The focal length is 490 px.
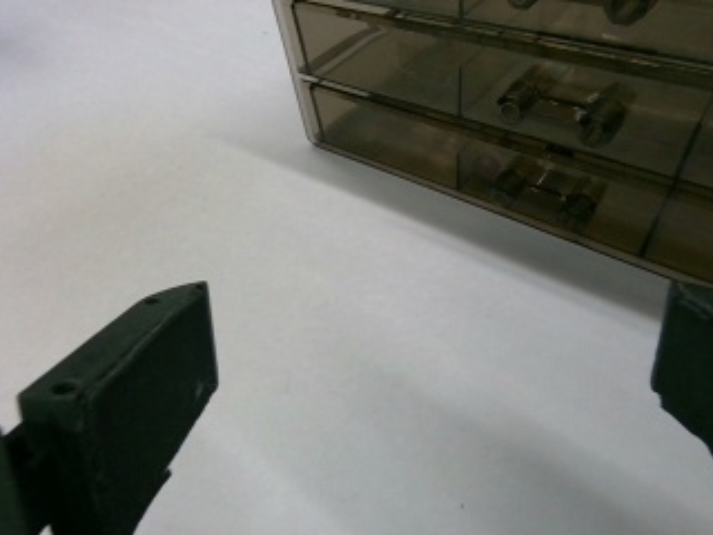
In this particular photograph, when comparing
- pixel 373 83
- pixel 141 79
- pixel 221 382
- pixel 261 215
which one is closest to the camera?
pixel 221 382

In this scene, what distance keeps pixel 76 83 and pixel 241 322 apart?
0.244m

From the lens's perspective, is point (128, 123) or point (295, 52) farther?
point (128, 123)

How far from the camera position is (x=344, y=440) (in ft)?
0.452

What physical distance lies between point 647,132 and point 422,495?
0.115 metres

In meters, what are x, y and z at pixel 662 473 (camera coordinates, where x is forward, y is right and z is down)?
(0.117, 0.078, 0.052)

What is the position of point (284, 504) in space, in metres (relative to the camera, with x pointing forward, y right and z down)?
(0.130, -0.019, 0.063)

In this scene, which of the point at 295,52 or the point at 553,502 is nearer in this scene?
the point at 553,502

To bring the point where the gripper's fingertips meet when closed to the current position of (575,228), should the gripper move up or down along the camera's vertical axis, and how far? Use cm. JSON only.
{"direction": "up", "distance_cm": 2.2}

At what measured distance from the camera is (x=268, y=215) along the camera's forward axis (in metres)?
0.206

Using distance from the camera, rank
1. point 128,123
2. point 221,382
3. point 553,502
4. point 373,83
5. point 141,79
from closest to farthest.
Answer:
point 553,502 → point 221,382 → point 373,83 → point 128,123 → point 141,79

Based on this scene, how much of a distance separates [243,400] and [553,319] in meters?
0.101

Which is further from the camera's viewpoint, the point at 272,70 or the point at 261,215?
the point at 272,70

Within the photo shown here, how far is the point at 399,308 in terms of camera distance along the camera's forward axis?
164mm

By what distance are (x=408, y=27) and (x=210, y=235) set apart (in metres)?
0.111

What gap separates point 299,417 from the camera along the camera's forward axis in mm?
145

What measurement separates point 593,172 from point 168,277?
0.516ft

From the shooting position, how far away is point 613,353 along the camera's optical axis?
0.140 metres

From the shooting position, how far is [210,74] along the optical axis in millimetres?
299

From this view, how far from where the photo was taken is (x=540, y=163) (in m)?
0.157

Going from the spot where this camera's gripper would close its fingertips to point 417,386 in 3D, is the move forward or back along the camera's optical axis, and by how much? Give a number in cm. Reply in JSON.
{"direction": "forward", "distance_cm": 3.3}

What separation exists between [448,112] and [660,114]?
6.8cm

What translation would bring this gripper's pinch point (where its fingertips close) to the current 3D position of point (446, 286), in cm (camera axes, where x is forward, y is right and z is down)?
(5.5, 1.5, -0.2)

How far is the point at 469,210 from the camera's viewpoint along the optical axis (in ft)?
0.617

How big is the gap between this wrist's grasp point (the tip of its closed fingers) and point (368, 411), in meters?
0.048

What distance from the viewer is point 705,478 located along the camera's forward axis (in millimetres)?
115

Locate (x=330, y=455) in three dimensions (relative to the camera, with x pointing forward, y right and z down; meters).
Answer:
(0.136, -0.007, 0.053)
